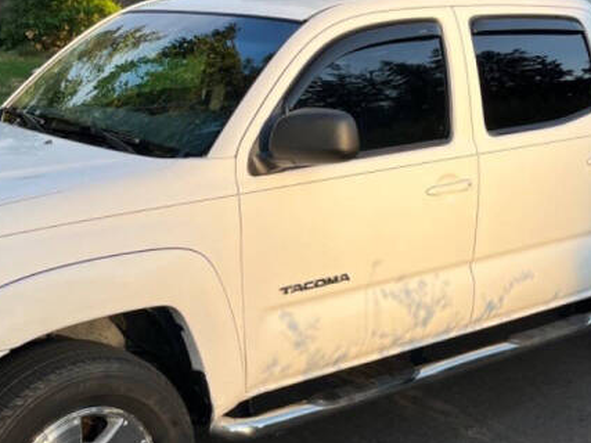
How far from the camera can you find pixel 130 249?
127 inches

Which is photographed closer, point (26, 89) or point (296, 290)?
point (296, 290)

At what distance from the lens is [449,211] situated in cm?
412

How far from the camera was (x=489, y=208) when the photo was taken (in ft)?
14.0

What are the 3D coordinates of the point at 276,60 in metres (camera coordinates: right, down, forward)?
(-0.07, -0.59, 3.75)

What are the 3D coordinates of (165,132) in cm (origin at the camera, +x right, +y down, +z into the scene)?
(-48, -33, 377)

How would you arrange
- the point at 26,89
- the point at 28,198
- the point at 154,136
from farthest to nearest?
the point at 26,89, the point at 154,136, the point at 28,198

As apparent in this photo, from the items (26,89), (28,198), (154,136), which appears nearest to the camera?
(28,198)

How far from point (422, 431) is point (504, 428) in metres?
0.38

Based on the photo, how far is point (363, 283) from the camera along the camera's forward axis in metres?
3.89

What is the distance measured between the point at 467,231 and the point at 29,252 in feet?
6.27

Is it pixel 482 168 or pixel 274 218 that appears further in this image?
pixel 482 168

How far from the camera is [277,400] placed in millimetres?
3916

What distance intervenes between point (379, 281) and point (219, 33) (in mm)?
1181

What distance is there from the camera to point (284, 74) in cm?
372

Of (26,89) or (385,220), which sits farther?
(26,89)

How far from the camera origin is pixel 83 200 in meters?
3.20

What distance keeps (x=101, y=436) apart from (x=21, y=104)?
5.97 feet

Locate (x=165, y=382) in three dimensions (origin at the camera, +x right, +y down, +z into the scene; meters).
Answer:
(-0.43, 0.54, 3.36)

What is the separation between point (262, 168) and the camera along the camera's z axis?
3.56 meters

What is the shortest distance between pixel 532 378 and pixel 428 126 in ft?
6.05

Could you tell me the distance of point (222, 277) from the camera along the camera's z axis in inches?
137

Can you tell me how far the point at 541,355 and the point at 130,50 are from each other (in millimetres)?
2873
